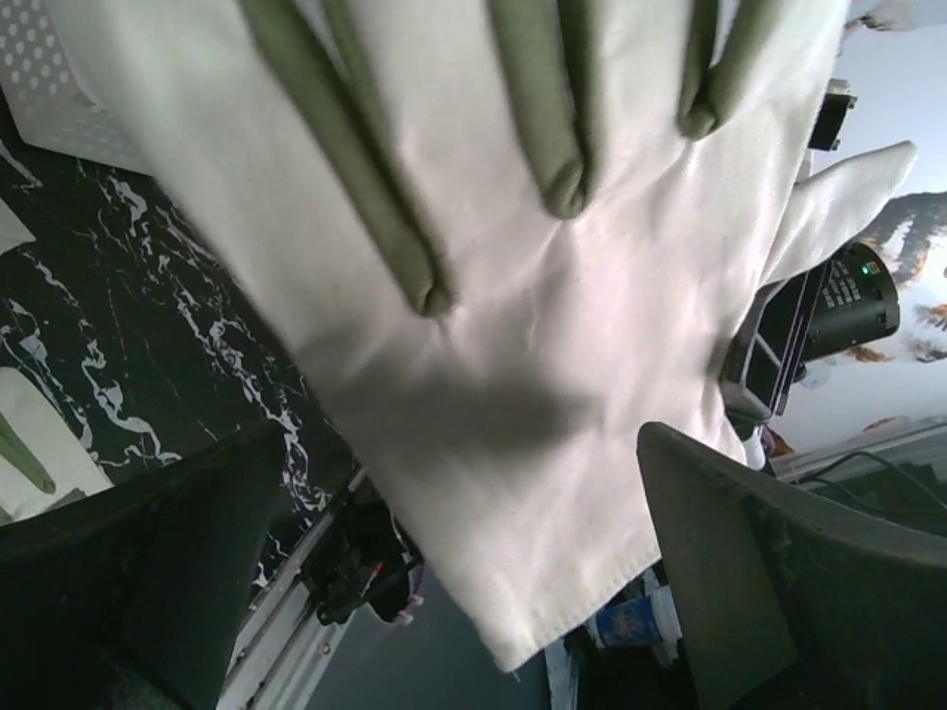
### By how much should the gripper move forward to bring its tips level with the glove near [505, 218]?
2.5cm

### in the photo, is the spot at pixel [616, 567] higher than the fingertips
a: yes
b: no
b

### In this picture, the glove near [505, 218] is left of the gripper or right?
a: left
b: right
b

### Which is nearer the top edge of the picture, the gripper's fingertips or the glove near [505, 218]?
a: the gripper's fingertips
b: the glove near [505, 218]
b

